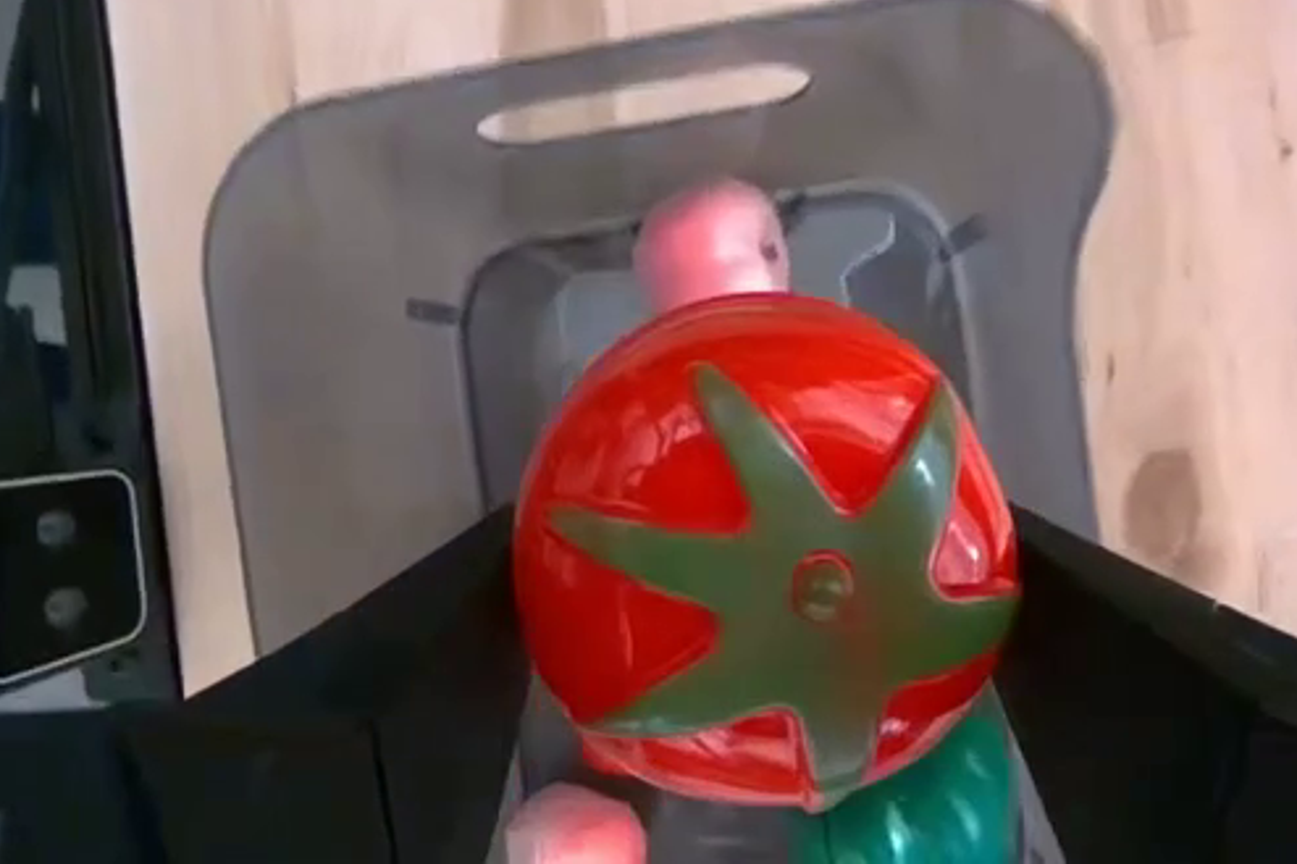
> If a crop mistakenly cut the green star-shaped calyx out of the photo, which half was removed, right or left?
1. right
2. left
1
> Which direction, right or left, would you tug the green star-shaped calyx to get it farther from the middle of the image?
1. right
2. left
1
